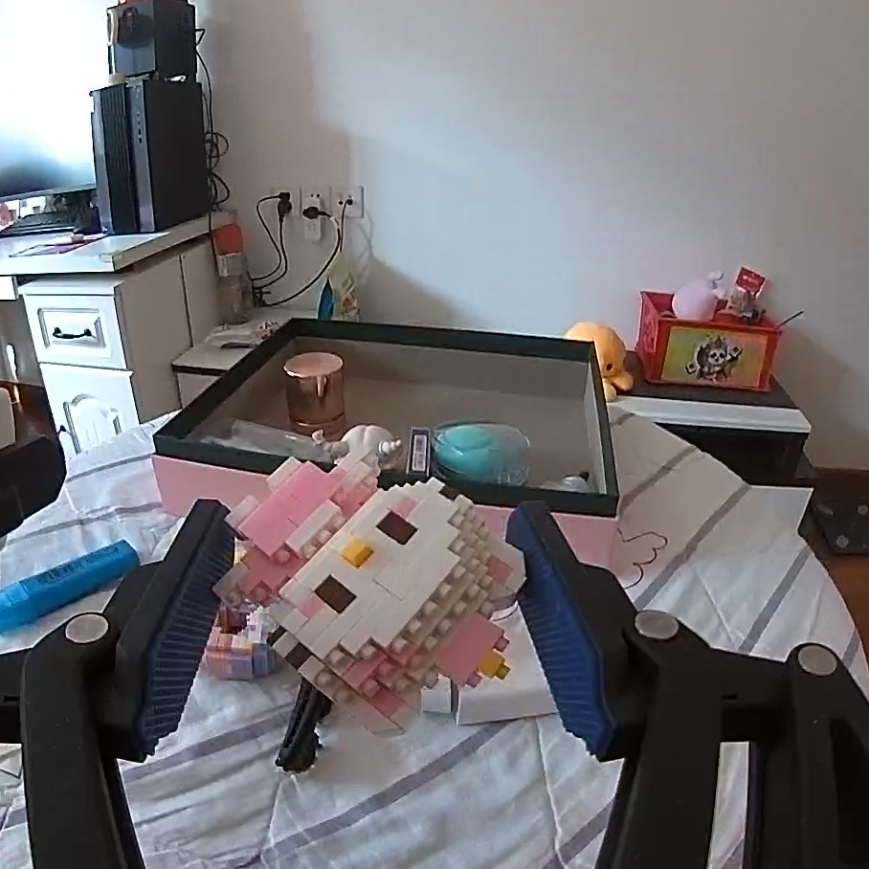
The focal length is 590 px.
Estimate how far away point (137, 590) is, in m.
0.09
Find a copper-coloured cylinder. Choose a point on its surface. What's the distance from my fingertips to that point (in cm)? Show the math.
Where the fingertips would meet: pixel (371, 528), depth ≈ 12.9 cm
Copper-coloured cylinder: pixel (316, 392), depth ≈ 45.2 cm
Ahead = object depth - fingertip depth = 45.2 - 12.9 = 32.3 cm
Right of the fingertips ≈ -3.9 cm
Down from the fingertips ≈ -1.6 cm
Straight-line distance = √(ahead² + right² + down²) = √(32.3² + (-3.9)² + (-1.6)²) = 32.6 cm
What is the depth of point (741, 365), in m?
1.19
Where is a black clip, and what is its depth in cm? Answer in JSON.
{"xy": [306, 735], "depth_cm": 20.8}
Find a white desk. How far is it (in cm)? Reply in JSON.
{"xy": [72, 295], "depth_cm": 117.0}
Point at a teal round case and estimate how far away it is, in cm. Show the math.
Location: (479, 453)
Edges: (434, 448), (529, 456)
Size in pixels = √((529 - 434)² + (456 - 448)²) = 95 px
True size ≈ 6.5 cm
Depth = focal length × true size / size in pixels = 590 × 6.5 / 95 = 40.4 cm
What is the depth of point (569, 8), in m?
1.19
